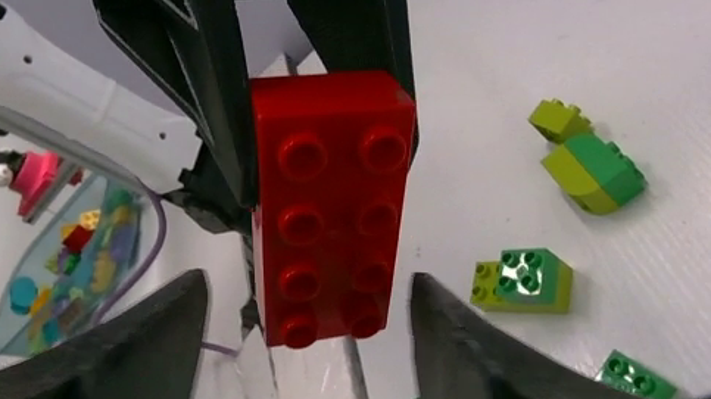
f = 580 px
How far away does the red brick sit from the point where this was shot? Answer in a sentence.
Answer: The scene depth at the red brick is 11.9 centimetres.
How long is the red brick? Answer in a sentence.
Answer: The physical length of the red brick comes to roughly 6.1 centimetres.
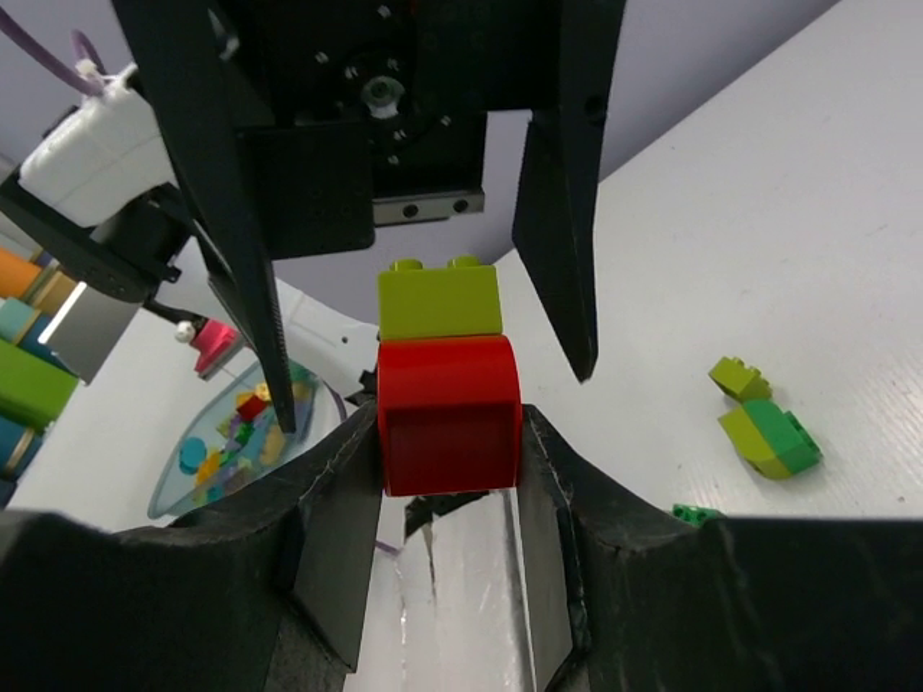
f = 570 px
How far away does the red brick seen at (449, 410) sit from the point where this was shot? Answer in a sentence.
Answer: The scene depth at the red brick seen at (449, 410) is 12.6 centimetres.
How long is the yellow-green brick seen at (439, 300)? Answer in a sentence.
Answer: The physical length of the yellow-green brick seen at (439, 300) comes to roughly 3.0 centimetres.
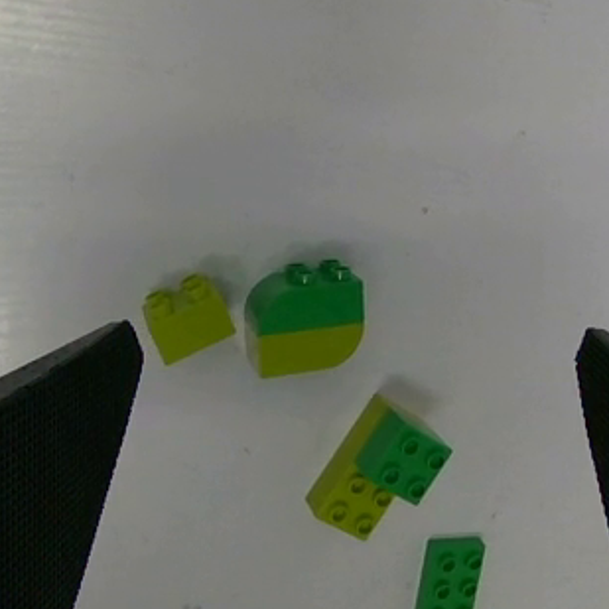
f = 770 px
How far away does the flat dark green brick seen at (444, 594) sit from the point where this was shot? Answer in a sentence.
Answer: The scene depth at the flat dark green brick seen at (444, 594) is 41.2 centimetres.
